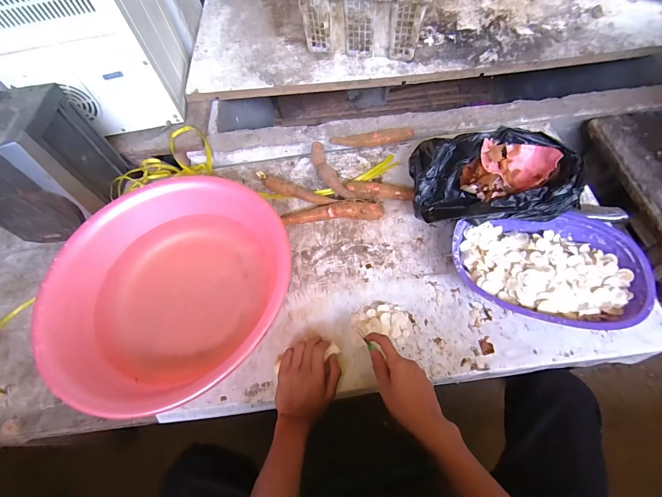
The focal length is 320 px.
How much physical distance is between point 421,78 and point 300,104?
89.2 cm

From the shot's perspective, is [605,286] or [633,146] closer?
[605,286]

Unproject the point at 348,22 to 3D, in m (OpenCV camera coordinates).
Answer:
(0.044, -0.586, 0.834)

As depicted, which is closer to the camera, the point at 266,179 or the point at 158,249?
the point at 158,249

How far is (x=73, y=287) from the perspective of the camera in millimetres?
578

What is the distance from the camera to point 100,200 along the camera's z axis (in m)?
0.705

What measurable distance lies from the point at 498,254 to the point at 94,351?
728mm

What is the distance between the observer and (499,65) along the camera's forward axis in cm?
85.7

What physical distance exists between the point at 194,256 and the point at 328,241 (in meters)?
0.277

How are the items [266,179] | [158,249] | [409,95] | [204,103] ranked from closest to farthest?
[158,249]
[266,179]
[204,103]
[409,95]

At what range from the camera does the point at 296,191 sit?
71.8cm

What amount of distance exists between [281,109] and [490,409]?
1558 millimetres

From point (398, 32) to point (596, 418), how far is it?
3.033 ft

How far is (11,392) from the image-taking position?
0.586m

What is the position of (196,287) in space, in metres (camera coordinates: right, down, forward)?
(-0.268, 0.077, 0.642)

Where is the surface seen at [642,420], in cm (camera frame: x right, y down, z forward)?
(97.5, 53.9, 100.8)

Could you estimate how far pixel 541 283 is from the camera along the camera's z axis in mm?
539

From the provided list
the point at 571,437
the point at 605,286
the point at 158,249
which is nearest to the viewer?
the point at 571,437

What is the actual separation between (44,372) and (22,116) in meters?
0.448

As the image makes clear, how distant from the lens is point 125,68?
712 millimetres

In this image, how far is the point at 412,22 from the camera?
31.45 inches

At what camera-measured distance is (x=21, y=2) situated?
0.602 meters

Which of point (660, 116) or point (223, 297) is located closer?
point (223, 297)
